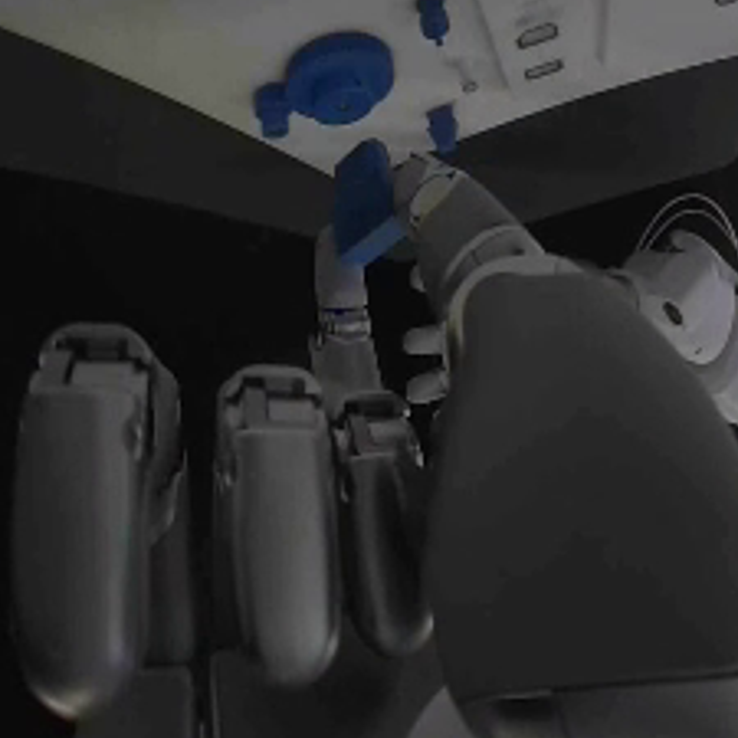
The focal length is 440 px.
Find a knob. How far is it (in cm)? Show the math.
Location: (339, 70)
Endpoints: (301, 113), (378, 36)
Apparent size = sqrt((378 - 301)^2 + (113 - 36)^2) = 109 px
Actual size: about 5.4 cm
Distance from the camera = focal length * actual size / apparent size = 440 * 5.4 / 109 = 21.8 cm
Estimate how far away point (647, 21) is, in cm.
22.0
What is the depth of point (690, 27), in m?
0.229
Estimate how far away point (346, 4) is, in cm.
17.8
